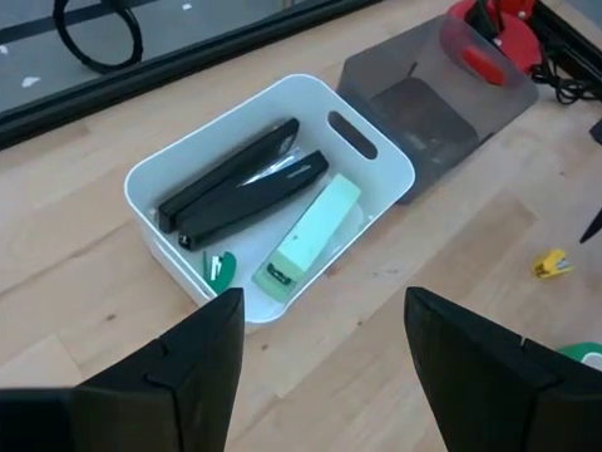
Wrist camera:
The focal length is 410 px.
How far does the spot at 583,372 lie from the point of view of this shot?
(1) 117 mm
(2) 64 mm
(2)

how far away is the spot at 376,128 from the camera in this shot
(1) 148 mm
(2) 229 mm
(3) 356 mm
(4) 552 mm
(3)

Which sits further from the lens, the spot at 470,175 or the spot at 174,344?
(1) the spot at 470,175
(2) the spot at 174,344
(1)

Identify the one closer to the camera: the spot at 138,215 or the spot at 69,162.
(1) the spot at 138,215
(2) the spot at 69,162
(1)

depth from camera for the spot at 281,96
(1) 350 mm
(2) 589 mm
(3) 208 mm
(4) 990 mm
(1)

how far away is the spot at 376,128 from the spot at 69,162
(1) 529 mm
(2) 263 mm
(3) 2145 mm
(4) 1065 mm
(2)

